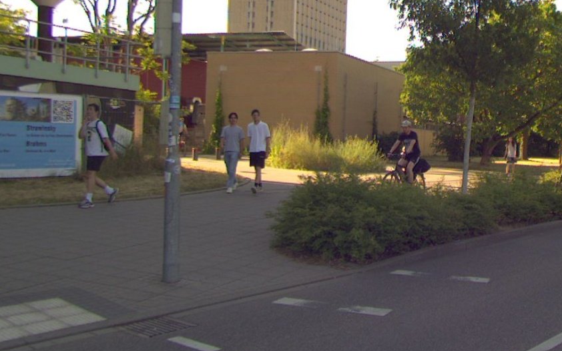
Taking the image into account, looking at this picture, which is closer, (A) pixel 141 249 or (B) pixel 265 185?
(A) pixel 141 249

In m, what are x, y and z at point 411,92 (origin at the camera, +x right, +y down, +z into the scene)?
(6.28, -3.85, 31.28)

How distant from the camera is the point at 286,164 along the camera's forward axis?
25.7 metres

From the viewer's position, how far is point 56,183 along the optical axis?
14724 mm

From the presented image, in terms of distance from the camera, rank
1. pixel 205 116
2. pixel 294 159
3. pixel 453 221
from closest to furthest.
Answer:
pixel 453 221 → pixel 294 159 → pixel 205 116

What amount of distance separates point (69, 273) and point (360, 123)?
32479 mm

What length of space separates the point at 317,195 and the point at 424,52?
399 centimetres

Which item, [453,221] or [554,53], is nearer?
[453,221]

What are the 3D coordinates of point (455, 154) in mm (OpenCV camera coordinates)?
(10641, -1218, 39465)

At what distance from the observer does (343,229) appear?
27.9ft

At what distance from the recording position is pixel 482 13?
10.9m

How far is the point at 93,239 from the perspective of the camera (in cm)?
935

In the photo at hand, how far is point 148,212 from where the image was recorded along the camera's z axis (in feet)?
38.9

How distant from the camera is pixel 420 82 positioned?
3050cm

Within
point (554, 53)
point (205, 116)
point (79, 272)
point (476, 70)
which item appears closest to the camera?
point (79, 272)

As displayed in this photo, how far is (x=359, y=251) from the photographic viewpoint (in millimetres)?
8422

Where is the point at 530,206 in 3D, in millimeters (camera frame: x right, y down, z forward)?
(4739, 584, 12046)

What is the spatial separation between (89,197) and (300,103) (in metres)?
24.7

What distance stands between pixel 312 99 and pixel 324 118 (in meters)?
1.34

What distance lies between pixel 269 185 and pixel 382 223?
8734 mm

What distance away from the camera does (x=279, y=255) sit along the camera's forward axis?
8596 millimetres

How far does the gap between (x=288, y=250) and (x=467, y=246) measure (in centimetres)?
279

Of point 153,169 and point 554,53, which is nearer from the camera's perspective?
point 153,169
